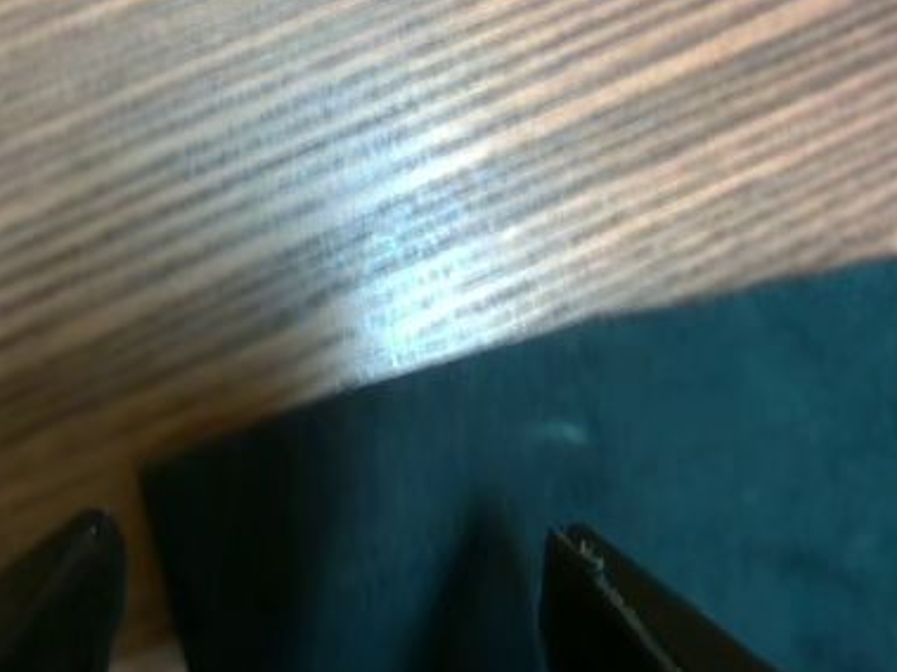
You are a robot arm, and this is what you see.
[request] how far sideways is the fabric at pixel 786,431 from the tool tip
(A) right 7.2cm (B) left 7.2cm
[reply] (A)
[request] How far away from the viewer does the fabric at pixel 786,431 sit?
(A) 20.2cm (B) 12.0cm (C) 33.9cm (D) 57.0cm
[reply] (B)
